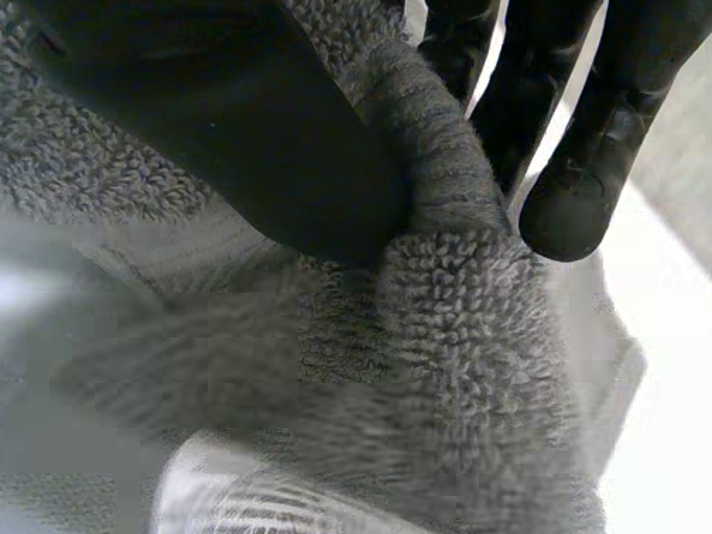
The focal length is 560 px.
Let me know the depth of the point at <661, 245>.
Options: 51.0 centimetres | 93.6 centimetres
51.0 centimetres
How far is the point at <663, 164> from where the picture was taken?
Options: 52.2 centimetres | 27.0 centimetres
52.2 centimetres
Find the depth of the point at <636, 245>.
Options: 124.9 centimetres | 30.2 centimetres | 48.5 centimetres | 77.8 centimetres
48.5 centimetres
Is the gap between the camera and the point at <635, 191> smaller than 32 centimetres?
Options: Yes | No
No
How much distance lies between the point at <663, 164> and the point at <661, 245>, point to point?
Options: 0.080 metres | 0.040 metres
0.080 metres
